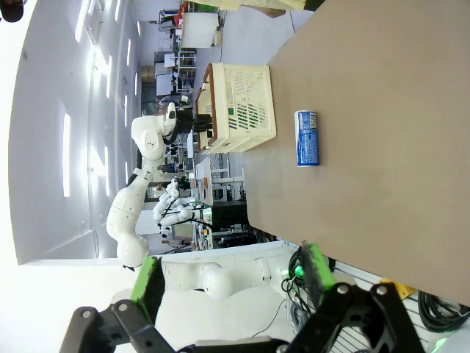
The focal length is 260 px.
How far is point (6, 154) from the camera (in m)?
1.578
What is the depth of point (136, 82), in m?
5.126
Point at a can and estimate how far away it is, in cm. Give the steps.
Location: (305, 118)
Opposite edges: (305, 110), (308, 165)
Size in the image = sqrt((308 - 305)^2 + (165 - 110)^2) = 55 px
Physical size: about 13.0 cm
Depth = focal length * physical size / size in the image = 260 * 13.0 / 55 = 61.5 cm
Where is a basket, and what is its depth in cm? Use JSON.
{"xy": [233, 95], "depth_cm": 79.3}
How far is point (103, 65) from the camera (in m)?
4.058
